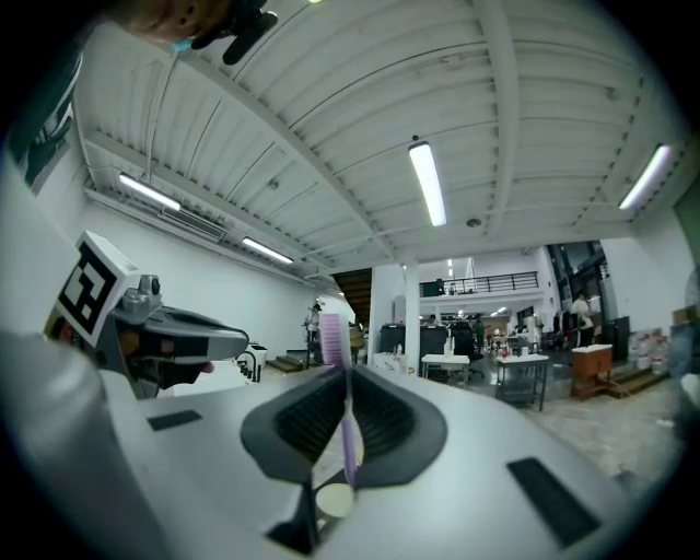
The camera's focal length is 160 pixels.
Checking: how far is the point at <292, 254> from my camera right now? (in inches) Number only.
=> 151.3
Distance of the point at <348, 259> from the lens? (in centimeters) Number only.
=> 401.6
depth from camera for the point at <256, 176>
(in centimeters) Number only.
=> 178.1
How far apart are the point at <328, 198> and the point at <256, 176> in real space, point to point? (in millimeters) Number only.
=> 1030
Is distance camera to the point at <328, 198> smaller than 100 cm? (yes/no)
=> no
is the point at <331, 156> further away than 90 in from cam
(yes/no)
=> no
